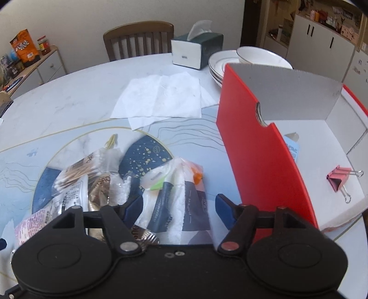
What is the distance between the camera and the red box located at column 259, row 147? 142 mm
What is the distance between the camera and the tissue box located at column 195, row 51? 348 mm
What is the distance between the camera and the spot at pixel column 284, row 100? 238 mm
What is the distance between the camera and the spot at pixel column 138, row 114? 289 mm
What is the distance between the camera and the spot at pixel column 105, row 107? 310 mm
